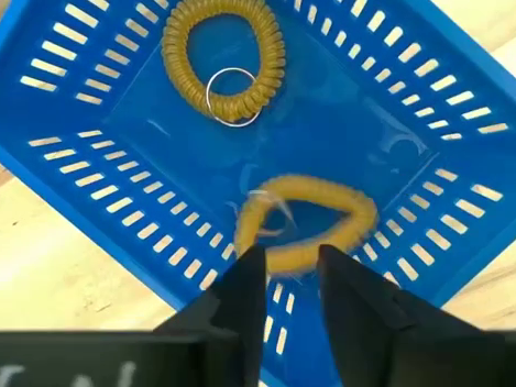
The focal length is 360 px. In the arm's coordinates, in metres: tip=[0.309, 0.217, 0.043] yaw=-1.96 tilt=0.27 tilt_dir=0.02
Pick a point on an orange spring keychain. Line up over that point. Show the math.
Orange spring keychain: at (308, 220)
Going straight down, the gripper lands at: (297, 231)
Gap right in the picture ≈ 0.005 m
Gap up in the picture ≈ 0.005 m
Picture right, in the arm's axes = (cos(yaw), sin(yaw)) = (cos(-1.96), sin(-1.96)) = (-0.379, -0.925)
Picture up, in the arm's axes = (-sin(yaw), cos(yaw)) = (0.925, -0.379)
Move = gap right · picture right + gap up · picture up = 0.005 · (-0.379, -0.925) + 0.005 · (0.925, -0.379) = (0.003, -0.007) m
New position = tip + move = (0.309, 0.217) + (0.003, -0.007) = (0.312, 0.210) m
Length of the move = √(0.003² + (-0.007)²) = 0.008 m
Lined up before moving (within 0.02 m)? 0.008 < 0.02, so yes
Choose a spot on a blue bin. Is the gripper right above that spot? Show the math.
Blue bin: at (50, 132)
Going straight down, the gripper lands at: (297, 231)
Gap right in the picture ≈ -0.090 m
Gap up in the picture ≈ 0.043 m
Picture right, in the arm's axes = (cos(yaw), sin(yaw)) = (cos(-1.96), sin(-1.96)) = (-0.379, -0.925)
Picture up, in the arm's axes = (-sin(yaw), cos(yaw)) = (0.925, -0.379)
Move = gap right · picture right + gap up · picture up = -0.090 · (-0.379, -0.925) + 0.043 · (0.925, -0.379) = (0.074, 0.067) m
New position = tip + move = (0.309, 0.217) + (0.074, 0.067) = (0.383, 0.284) m
Length of the move = √(0.074² + 0.067²) = 0.100 m
Lined up (within 0.02 m)? 0.100 ≥ 0.02, so no
